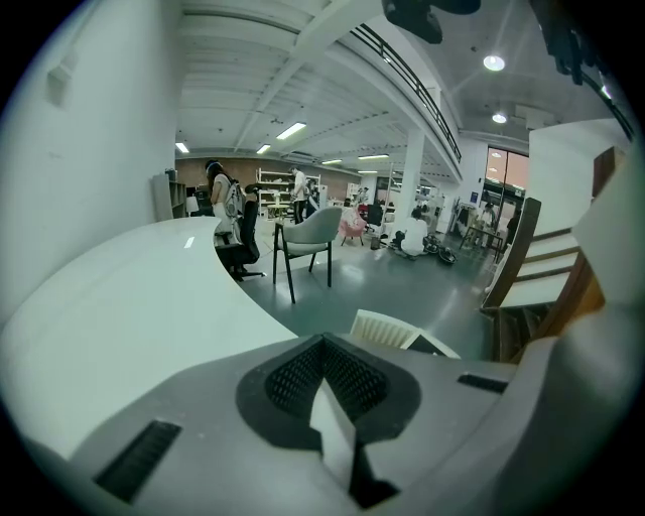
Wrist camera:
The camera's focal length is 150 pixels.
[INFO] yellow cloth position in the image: not visible
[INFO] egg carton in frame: nope
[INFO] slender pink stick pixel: no slender pink stick visible
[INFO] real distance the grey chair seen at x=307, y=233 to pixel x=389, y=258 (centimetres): 195
